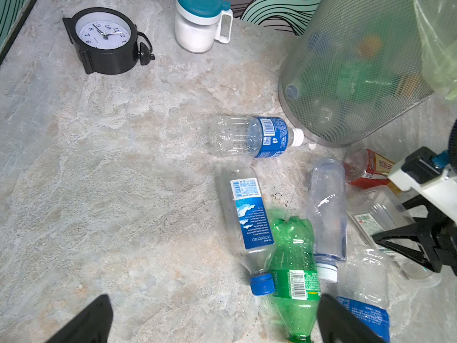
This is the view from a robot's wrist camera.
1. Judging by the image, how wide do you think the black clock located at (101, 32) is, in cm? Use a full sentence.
From the image, the width of the black clock located at (101, 32) is estimated at 10.6 centimetres.
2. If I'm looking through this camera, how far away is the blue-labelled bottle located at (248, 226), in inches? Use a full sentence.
Along the camera's viewing axis, the blue-labelled bottle located at (248, 226) is 11.1 inches out.
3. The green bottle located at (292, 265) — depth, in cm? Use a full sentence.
In camera coordinates, the green bottle located at (292, 265) has a depth of 27.6 centimetres.
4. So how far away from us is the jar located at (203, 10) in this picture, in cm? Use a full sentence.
Seen from the camera, the jar located at (203, 10) lies at a depth of 37.7 centimetres.
